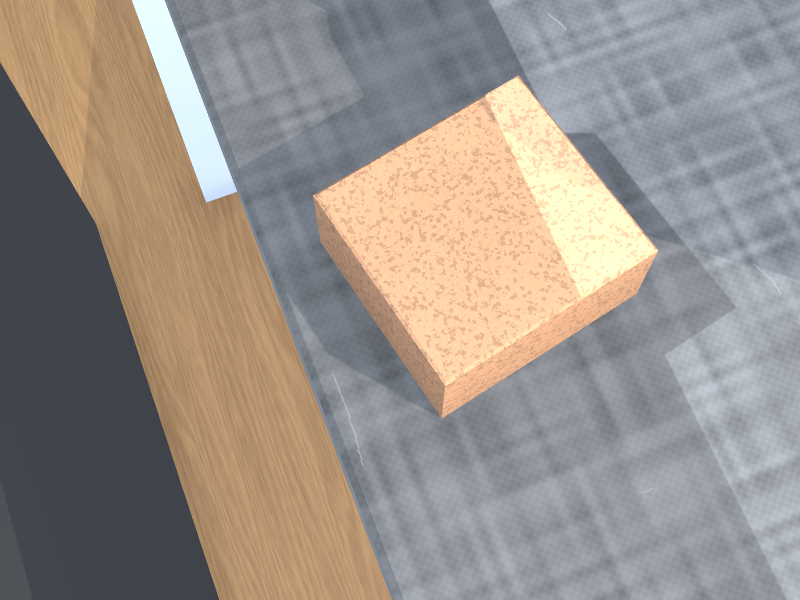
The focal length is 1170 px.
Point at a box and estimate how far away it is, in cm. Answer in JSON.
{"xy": [482, 243], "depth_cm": 29.1}
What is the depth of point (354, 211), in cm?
29.5
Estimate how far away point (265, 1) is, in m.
0.354
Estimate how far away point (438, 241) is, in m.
0.292
